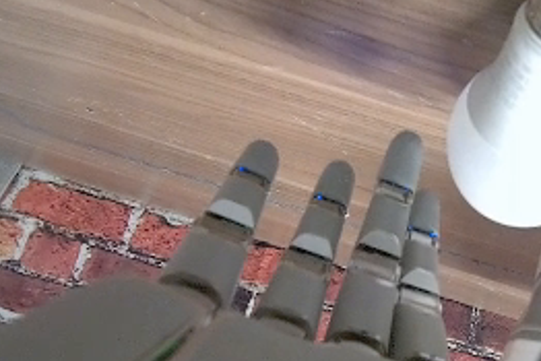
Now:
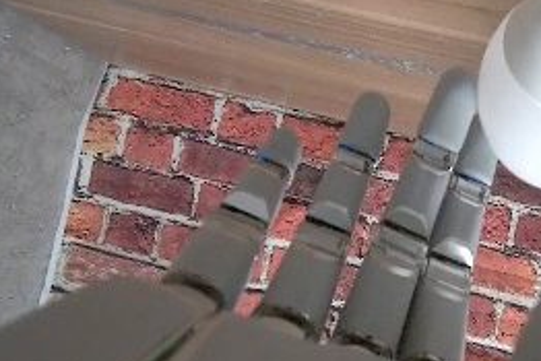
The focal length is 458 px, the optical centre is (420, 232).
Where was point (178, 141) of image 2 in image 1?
[85, 249]
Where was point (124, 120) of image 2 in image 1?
[29, 223]
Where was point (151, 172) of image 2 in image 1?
[49, 279]
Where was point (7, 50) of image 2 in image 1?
out of view
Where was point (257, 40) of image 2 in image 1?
[167, 174]
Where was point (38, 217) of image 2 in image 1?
out of view
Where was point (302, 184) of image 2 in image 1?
hidden
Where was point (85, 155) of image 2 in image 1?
out of view
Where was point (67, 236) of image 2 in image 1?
out of view
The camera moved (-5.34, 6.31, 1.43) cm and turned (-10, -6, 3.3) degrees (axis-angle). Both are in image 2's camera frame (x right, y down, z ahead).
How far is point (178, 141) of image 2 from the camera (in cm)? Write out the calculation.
In image 1: (85, 249)
Lens distortion: small, but non-square pixels can throw off triangulation
Estimated depth ≈ 77.1 cm
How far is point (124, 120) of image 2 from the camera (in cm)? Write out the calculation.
In image 1: (29, 223)
Lens distortion: small, but non-square pixels can throw off triangulation
Estimated depth ≈ 77.7 cm
